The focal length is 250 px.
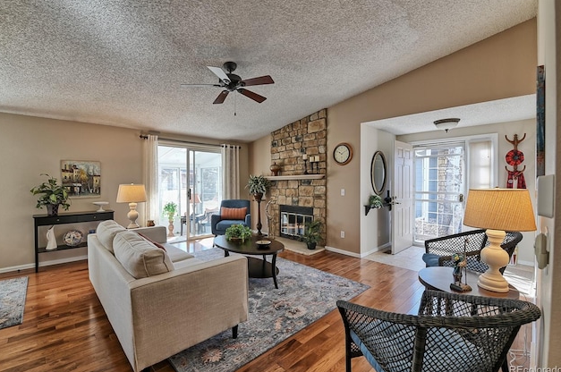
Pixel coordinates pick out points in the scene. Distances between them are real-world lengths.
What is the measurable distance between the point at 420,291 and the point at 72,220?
196 inches

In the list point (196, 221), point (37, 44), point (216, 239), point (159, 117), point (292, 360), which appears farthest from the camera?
point (196, 221)

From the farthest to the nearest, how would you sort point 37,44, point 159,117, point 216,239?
point 159,117, point 216,239, point 37,44

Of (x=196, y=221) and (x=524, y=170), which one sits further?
(x=196, y=221)

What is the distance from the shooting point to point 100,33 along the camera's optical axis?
7.67 ft

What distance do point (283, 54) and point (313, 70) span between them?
1.98 feet

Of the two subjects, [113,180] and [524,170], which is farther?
[113,180]

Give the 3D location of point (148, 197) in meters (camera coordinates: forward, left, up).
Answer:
(4.89, 2.57, -0.22)

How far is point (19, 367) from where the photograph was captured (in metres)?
1.78

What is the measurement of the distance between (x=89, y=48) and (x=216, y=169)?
380 cm

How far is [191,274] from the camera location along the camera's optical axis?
1763mm

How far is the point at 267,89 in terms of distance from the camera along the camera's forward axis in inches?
151

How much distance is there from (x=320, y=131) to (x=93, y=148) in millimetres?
4085

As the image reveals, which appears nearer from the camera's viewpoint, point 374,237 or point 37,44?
point 37,44

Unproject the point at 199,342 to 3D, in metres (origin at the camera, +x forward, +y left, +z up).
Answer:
(1.83, 0.59, -1.14)

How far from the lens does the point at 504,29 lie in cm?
287

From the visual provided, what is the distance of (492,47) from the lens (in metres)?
3.00

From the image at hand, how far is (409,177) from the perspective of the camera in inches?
192

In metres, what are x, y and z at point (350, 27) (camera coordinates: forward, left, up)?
(2.60, -0.72, 1.63)

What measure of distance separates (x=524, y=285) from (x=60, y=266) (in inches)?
259

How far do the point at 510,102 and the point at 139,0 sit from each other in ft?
13.4

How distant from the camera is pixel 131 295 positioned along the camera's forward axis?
151 cm

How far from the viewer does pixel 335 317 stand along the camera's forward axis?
242 centimetres
